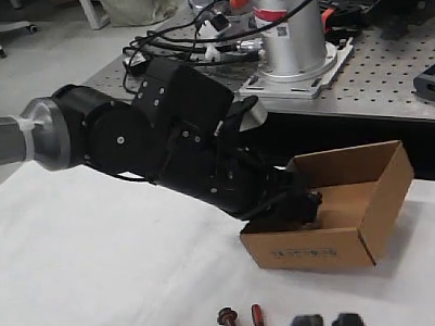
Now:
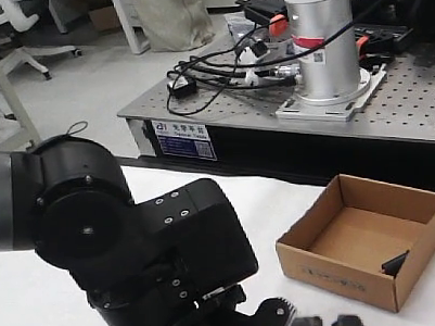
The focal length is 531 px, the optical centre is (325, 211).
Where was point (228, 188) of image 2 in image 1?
hidden
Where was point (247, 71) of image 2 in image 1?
[208, 46]
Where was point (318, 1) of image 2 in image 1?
out of view
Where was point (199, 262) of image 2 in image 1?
moved
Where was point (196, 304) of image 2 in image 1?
moved
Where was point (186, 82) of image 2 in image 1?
[143, 58]
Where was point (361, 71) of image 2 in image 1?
[327, 45]
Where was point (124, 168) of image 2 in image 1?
hidden
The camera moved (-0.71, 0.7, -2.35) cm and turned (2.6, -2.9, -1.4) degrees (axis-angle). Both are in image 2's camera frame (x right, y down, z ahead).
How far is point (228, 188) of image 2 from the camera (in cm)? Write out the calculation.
Match in image 1: hidden, so can't triangulate
Depth: about 79.0 cm
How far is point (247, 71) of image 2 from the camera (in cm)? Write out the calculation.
Match in image 1: (208, 46)
Lens distortion: small
Without the rotation = (208, 46) rotated by (-2.6, 2.9, 1.4) degrees = (241, 71)
Shift in x = 241 - 247 = -6 px, too small to triangulate
Depth: about 89.2 cm
